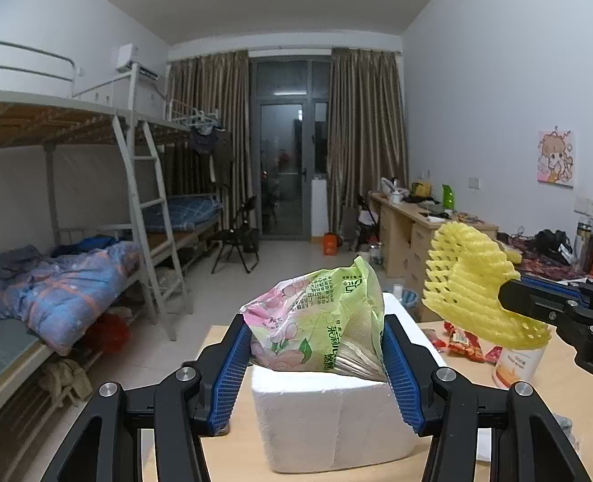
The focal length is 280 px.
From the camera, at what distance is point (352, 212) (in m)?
3.176

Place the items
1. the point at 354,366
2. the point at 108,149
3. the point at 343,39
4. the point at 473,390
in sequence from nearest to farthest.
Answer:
1. the point at 473,390
2. the point at 354,366
3. the point at 108,149
4. the point at 343,39

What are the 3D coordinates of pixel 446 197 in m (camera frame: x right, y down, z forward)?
(1.376, -0.412, 2.274)

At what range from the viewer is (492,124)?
5.017 feet

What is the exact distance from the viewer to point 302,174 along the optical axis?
12.332 ft

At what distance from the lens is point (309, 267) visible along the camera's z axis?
2.959m

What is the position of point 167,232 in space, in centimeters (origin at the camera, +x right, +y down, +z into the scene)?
(-92.8, -6.2, 185.4)

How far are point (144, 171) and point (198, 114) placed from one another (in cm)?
107.7

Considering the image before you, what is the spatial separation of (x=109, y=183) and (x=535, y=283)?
324.8cm

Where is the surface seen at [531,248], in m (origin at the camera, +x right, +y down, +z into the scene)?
(1.179, 0.031, 1.030)

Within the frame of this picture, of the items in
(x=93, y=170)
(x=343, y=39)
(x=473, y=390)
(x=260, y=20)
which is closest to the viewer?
(x=473, y=390)

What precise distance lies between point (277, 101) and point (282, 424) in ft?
12.888

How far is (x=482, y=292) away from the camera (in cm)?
13.0

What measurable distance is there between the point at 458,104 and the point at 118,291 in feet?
9.502

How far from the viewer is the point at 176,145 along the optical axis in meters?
3.519

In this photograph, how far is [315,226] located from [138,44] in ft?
11.605

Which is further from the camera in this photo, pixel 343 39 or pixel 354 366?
pixel 343 39

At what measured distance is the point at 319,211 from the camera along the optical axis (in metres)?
3.798

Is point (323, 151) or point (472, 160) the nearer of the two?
point (472, 160)

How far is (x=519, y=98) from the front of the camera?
1.166 meters

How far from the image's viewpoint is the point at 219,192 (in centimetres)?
359.5

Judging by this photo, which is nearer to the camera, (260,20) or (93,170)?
(93,170)

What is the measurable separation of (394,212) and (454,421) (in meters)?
2.553
